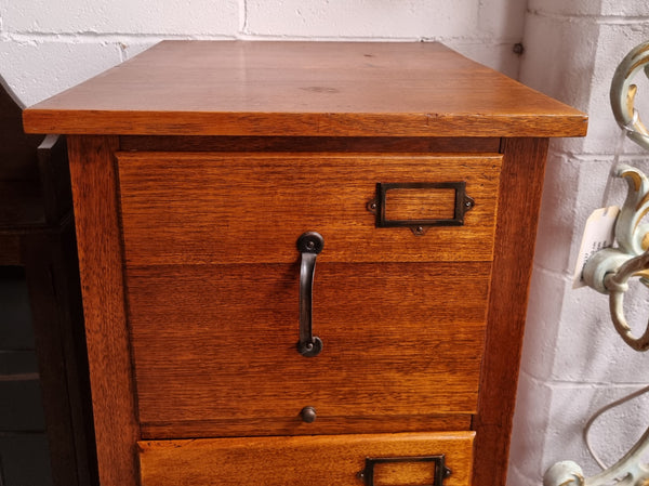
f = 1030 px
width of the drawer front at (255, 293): 32 cm.
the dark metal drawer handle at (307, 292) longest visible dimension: 11 cm.
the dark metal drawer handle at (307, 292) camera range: 90 cm.
